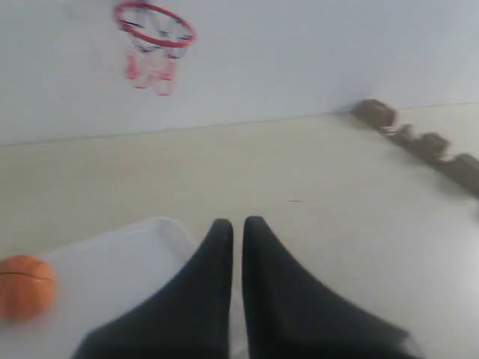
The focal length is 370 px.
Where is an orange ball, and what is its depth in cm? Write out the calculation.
Location: (24, 287)
Edges: (28, 255), (28, 320)
Size in the image = 320 - 255 = 65 px
Actual size ≈ 6.2 cm
Depth = focal length × actual size / size in the image = 370 × 6.2 / 65 = 35.3 cm
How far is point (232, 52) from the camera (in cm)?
66.2
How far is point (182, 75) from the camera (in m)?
0.635
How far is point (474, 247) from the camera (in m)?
0.640
